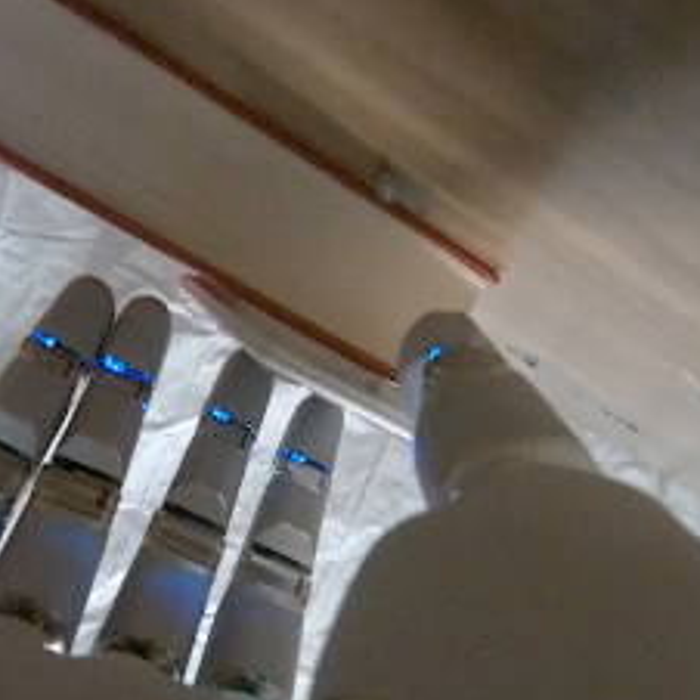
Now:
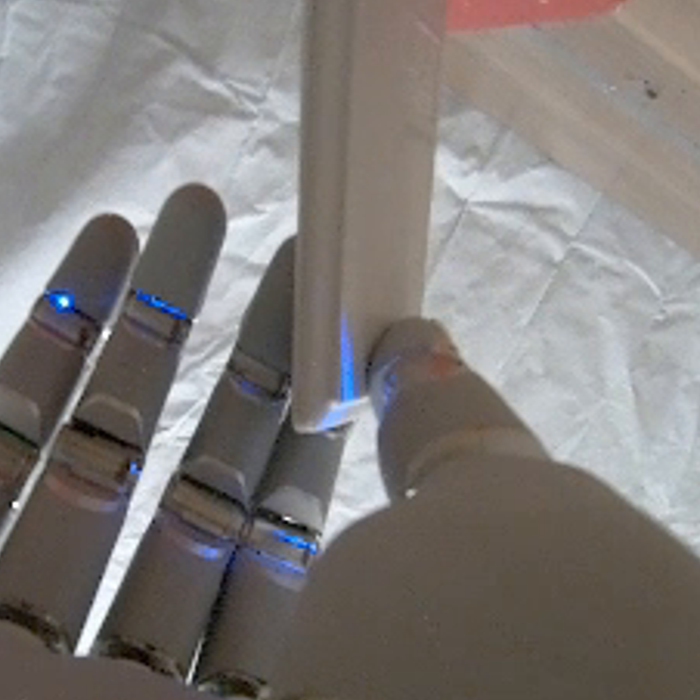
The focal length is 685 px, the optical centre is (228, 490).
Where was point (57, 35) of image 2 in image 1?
[38, 265]
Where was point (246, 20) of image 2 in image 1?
hidden
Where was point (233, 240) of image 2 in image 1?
hidden
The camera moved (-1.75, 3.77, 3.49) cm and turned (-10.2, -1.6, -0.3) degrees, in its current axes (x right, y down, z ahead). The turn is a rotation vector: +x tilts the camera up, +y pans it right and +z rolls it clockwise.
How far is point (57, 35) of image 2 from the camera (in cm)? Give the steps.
In image 1: (38, 265)
Lens distortion: small, but non-square pixels can throw off triangulation
Estimated depth ≈ 53.4 cm
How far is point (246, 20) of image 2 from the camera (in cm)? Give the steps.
In image 1: hidden, so can't triangulate
Estimated depth ≈ 52.2 cm
